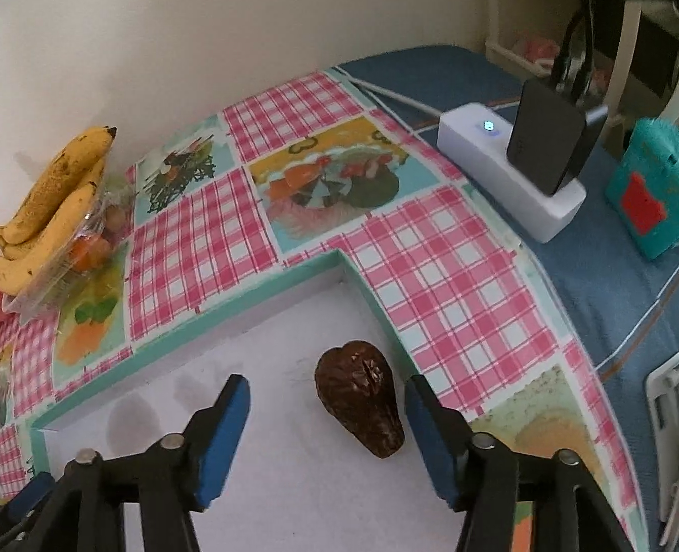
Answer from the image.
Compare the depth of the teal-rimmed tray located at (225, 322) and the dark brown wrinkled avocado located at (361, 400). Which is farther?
The teal-rimmed tray.

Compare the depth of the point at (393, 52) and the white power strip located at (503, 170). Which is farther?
The point at (393, 52).

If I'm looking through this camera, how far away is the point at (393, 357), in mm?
142 mm.

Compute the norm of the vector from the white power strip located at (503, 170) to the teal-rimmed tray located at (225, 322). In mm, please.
195 mm.

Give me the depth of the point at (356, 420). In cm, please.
12.3 cm.

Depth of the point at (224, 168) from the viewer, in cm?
26.0 cm.

